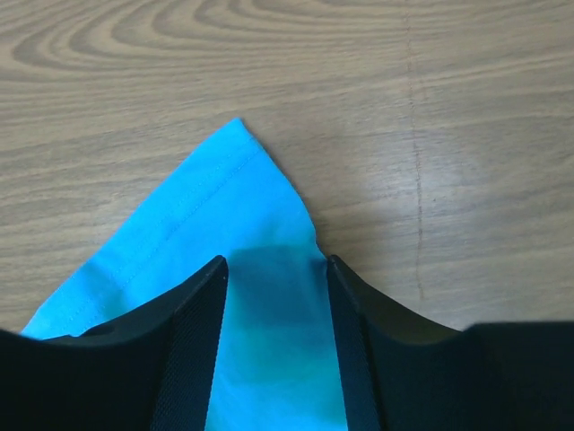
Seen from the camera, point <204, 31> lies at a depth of 15 centimetres.
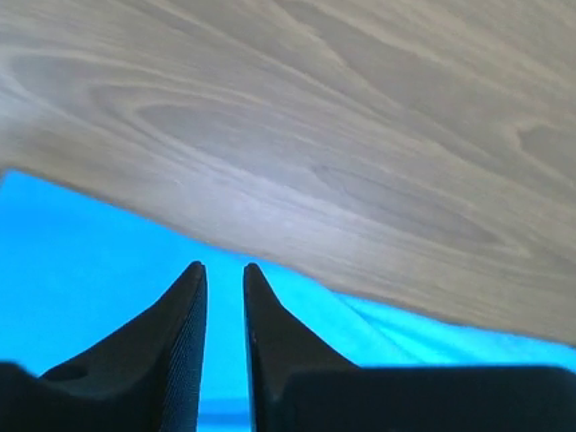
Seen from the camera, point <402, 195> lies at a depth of 31 centimetres.
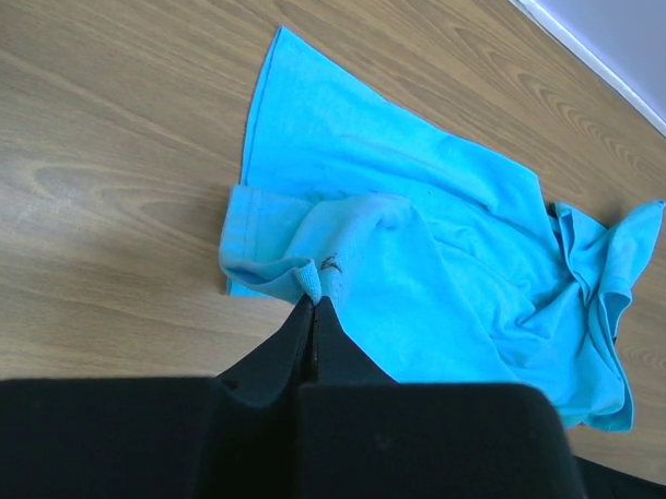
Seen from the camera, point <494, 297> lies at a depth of 40 centimetres.
